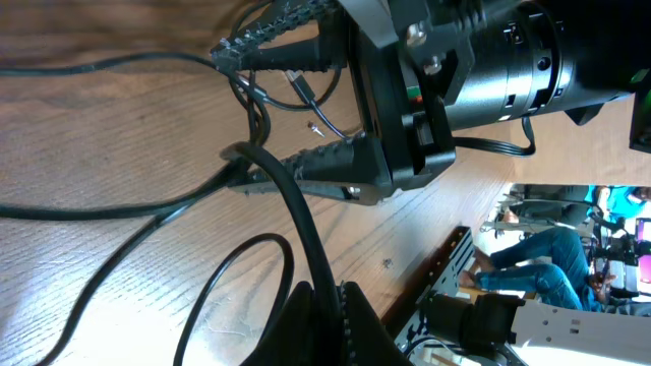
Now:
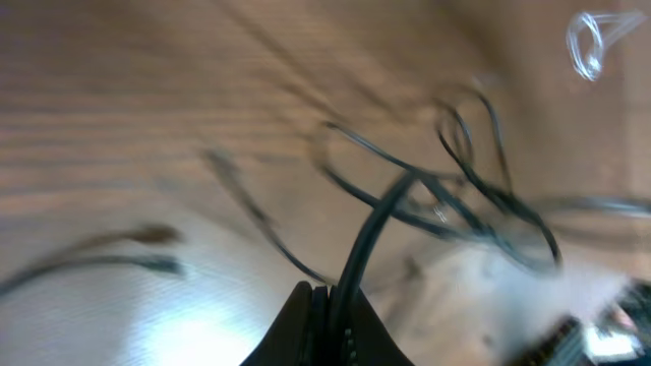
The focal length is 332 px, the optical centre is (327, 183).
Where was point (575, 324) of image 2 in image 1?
[466, 232]
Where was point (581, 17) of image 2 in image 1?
out of view
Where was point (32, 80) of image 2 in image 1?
out of view
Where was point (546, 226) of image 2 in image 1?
hidden
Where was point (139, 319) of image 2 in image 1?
out of view
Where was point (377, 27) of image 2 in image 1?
out of view
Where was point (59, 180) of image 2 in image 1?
out of view
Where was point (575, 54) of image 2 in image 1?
out of view
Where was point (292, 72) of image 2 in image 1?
out of view
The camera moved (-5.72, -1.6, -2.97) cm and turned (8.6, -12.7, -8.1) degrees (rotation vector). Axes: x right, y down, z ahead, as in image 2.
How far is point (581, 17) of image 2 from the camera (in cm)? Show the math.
Same point in image 1: out of view, so can't triangulate
Depth by eye ≈ 60.1 cm
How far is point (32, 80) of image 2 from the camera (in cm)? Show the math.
Same point in image 1: out of view, so can't triangulate
Depth by eye ≈ 19.8 cm
